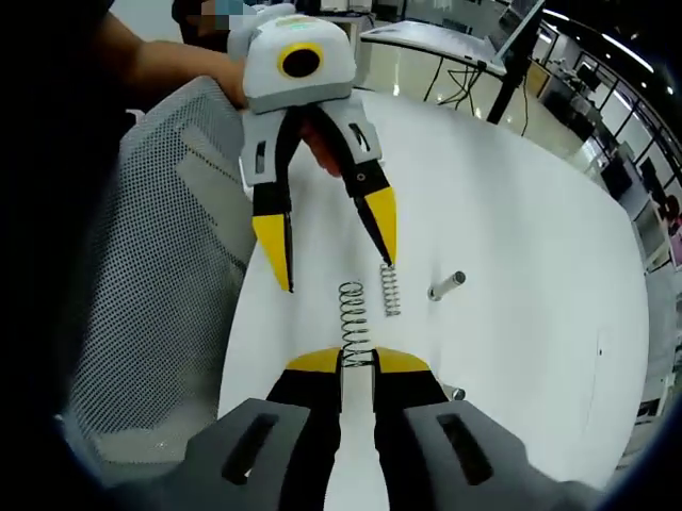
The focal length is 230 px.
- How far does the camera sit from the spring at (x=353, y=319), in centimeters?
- The camera is separated from the spring at (x=353, y=319) by 20.8 cm.
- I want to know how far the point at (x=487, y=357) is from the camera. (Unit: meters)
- In this image, the depth of the point at (x=487, y=357) is roughly 0.190 m.
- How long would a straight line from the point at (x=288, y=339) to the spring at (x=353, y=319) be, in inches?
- Measured point to point, the point at (x=288, y=339) and the spring at (x=353, y=319) are 2.6 in apart.
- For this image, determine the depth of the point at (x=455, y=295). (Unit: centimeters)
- The point at (x=455, y=295) sits 22.0 cm from the camera.
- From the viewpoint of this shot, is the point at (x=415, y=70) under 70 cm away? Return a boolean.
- False
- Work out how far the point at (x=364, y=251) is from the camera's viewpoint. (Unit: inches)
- The range from the camera to the point at (x=364, y=251) is 9.4 in.
